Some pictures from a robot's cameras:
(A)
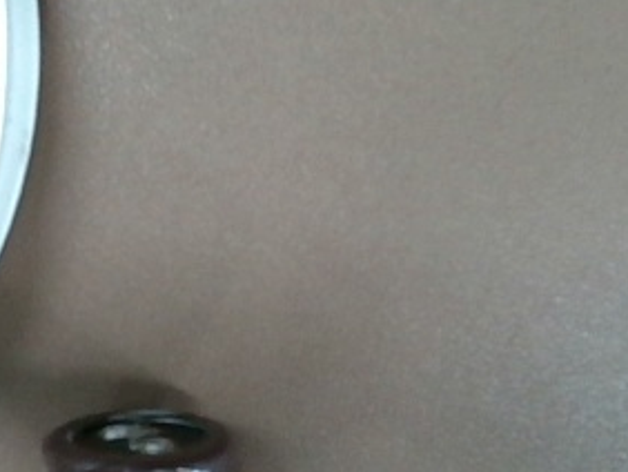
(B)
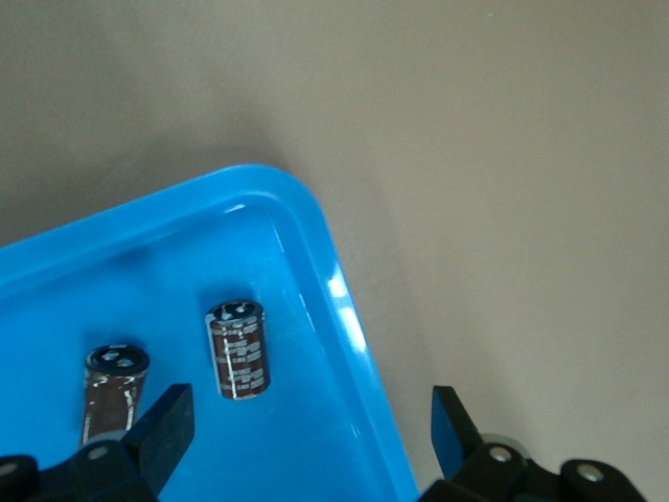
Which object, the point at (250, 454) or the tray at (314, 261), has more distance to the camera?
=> The point at (250, 454)
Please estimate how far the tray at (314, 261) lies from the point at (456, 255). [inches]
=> 4.1 inches
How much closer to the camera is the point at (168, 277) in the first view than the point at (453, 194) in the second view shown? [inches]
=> 3.9 inches
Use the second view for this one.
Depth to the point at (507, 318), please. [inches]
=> 11.0 inches
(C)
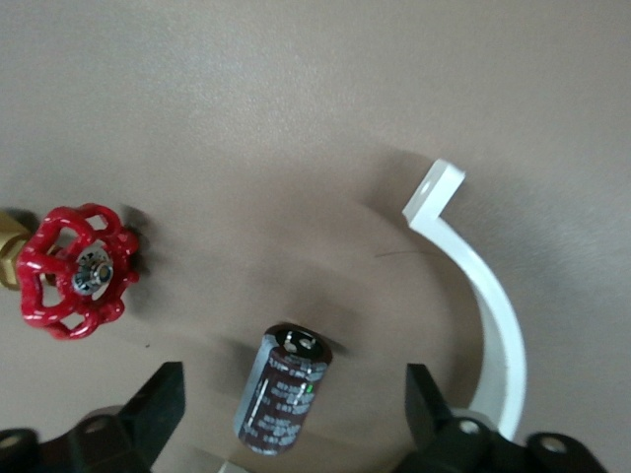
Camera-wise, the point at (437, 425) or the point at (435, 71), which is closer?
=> The point at (437, 425)
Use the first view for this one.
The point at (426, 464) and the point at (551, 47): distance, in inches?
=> 2.8 inches
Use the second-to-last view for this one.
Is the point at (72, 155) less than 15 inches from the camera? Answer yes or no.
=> Yes
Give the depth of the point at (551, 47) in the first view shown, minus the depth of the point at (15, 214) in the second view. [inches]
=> -1.7 inches
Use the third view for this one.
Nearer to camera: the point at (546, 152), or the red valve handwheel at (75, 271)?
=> The red valve handwheel at (75, 271)
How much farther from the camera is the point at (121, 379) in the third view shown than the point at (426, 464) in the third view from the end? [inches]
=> 1.2 inches
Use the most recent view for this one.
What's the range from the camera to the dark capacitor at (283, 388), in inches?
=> 6.0 inches
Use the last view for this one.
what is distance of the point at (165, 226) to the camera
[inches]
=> 6.4 inches
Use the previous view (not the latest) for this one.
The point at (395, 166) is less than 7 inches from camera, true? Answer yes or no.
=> No
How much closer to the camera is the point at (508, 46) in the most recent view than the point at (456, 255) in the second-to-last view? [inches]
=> 4.5 inches
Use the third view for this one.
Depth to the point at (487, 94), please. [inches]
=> 5.7 inches
